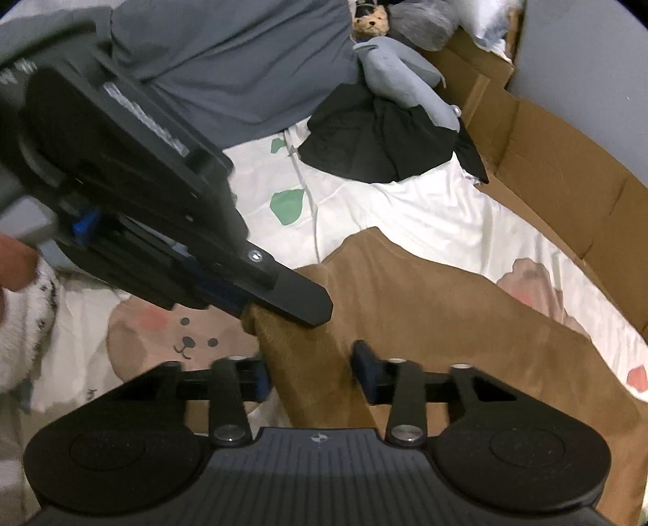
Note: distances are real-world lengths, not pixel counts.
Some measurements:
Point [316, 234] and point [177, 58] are 43 cm apart.
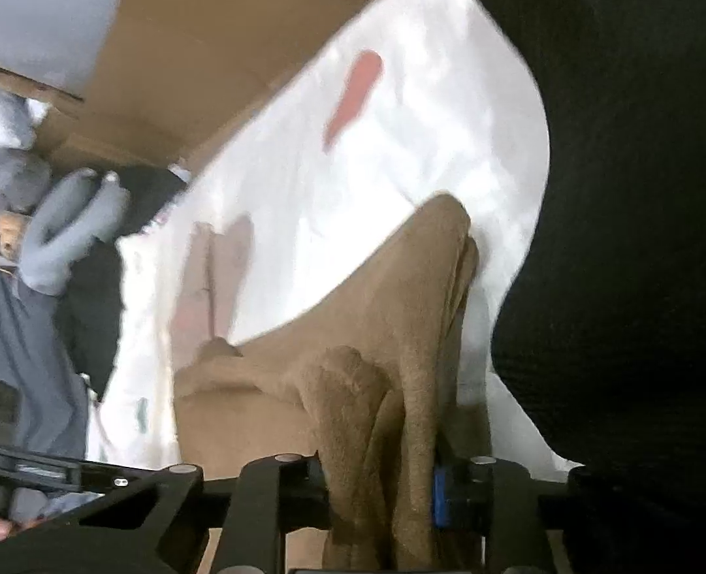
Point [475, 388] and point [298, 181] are 23 cm apart.
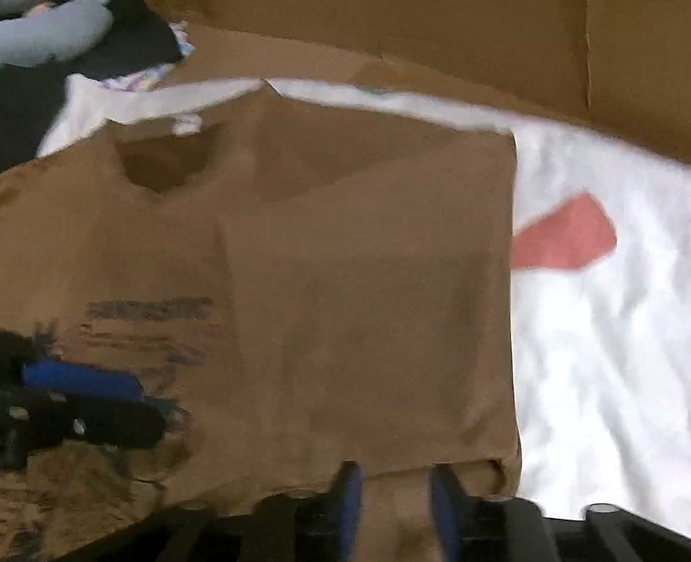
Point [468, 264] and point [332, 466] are 14 cm apart.
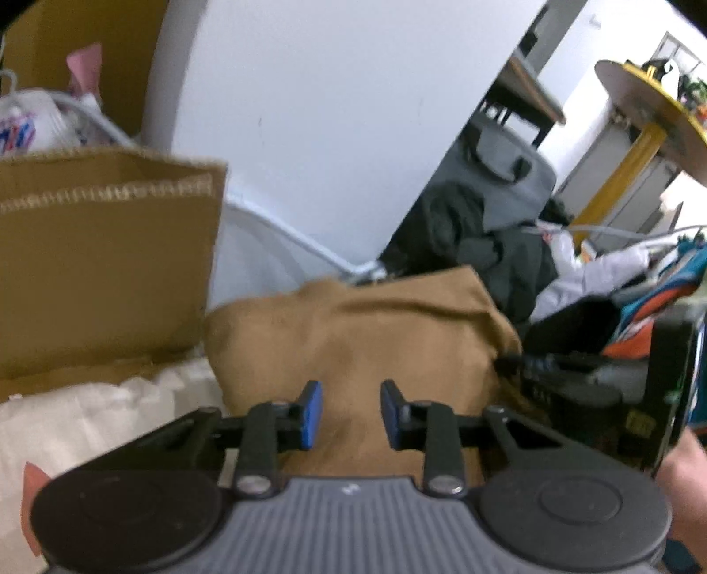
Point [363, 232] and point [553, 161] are 212 cm apart.
